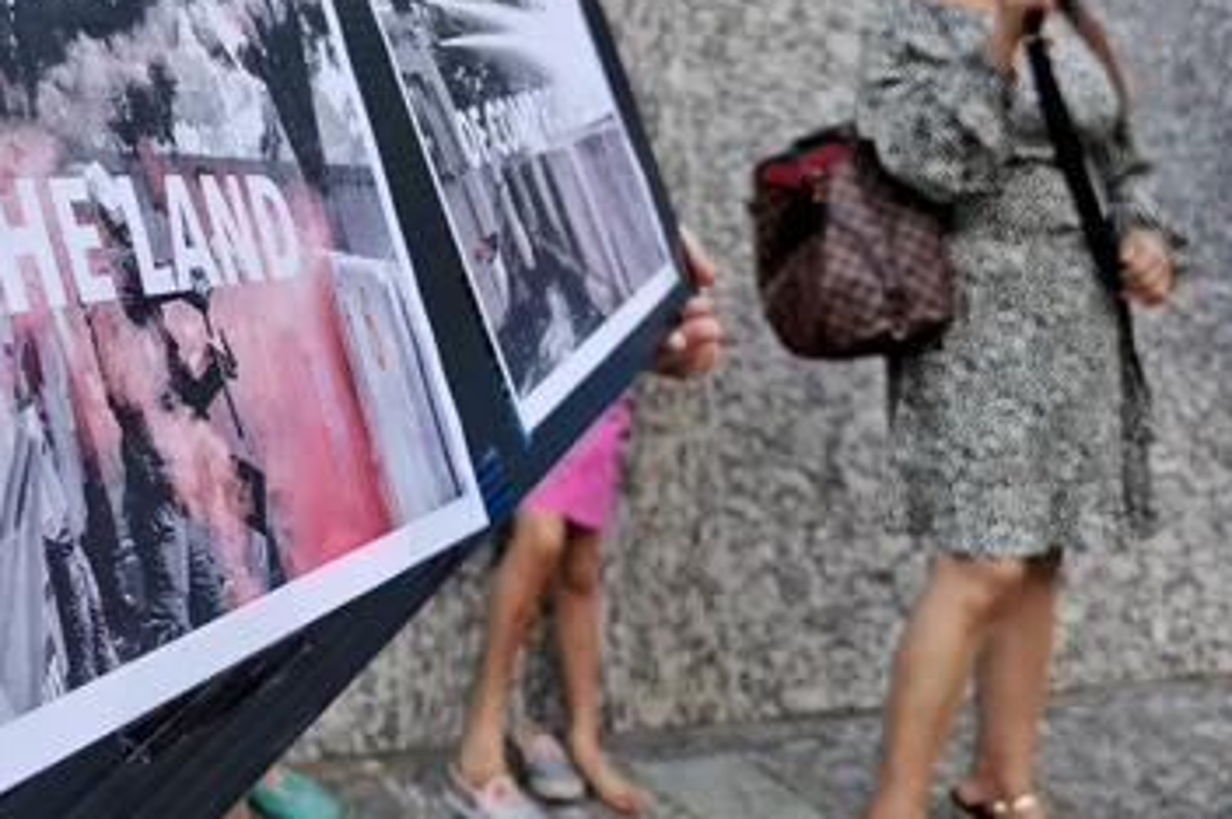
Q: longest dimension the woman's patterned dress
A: 86 centimetres
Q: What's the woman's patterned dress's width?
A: 47 centimetres
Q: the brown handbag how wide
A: 31 centimetres
